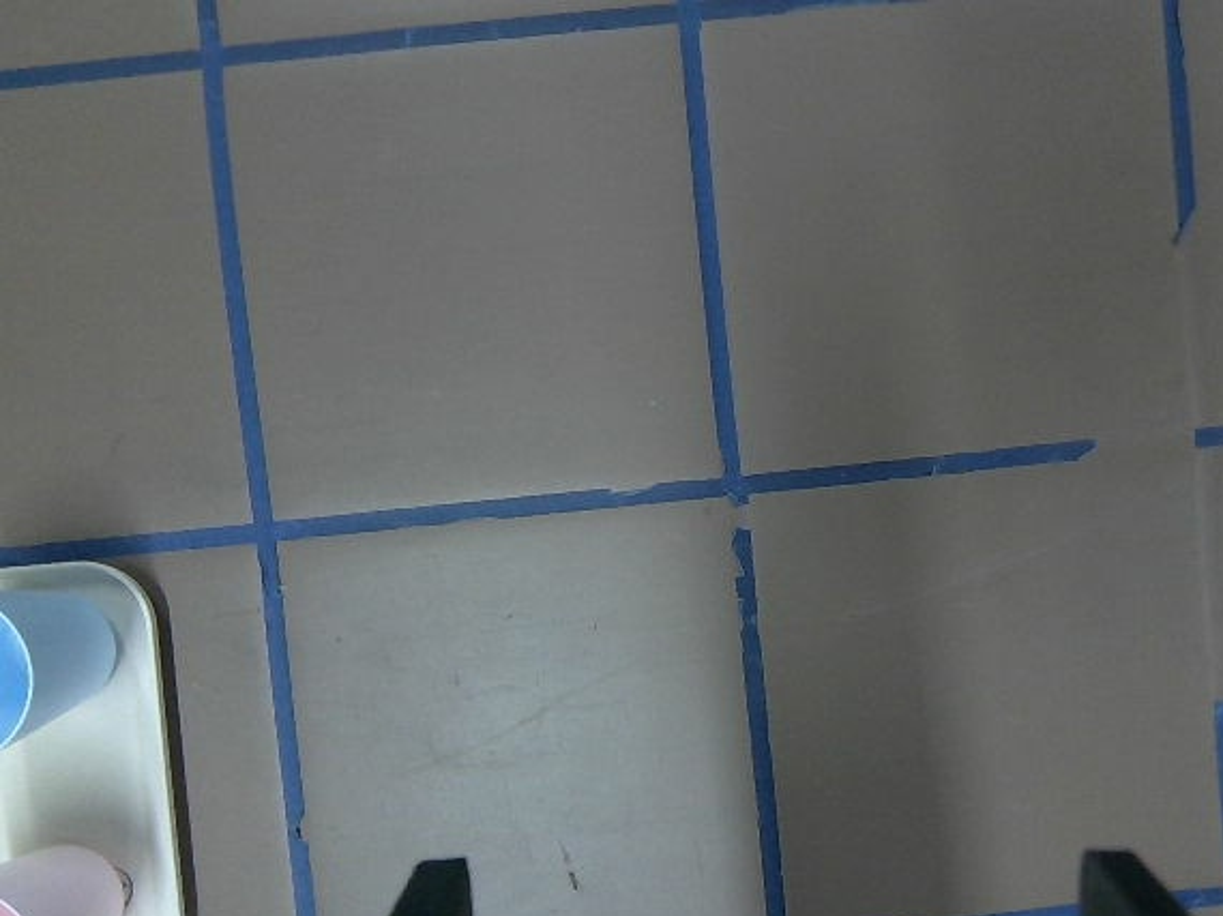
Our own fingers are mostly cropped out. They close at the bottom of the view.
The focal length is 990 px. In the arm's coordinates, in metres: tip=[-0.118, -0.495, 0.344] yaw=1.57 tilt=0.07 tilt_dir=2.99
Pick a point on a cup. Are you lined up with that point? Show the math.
Cup: at (54, 633)
Spot straight below the gripper: (710, 608)
Gap right in the picture ~ -0.299 m
Gap up in the picture ~ 0.000 m
Picture right, in the arm's axes = (cos(yaw), sin(yaw)) = (cos(1.57), sin(1.57)) = (0.001, 1.000)
Picture up, in the arm's axes = (-sin(yaw), cos(yaw)) = (-1.000, 0.001)
Move = gap right * picture right + gap up * picture up = -0.299 * (0.001, 1.000) + 0.000 * (-1.000, 0.001) = (0.000, -0.299) m
Target = tip + move = (-0.118, -0.495) + (0.000, -0.299) = (-0.118, -0.794) m
Length of the move = sqrt(0.000**2 + (-0.299)**2) = 0.299 m
Lined up (within 0.02 m)? 0.299 >= 0.02, so no
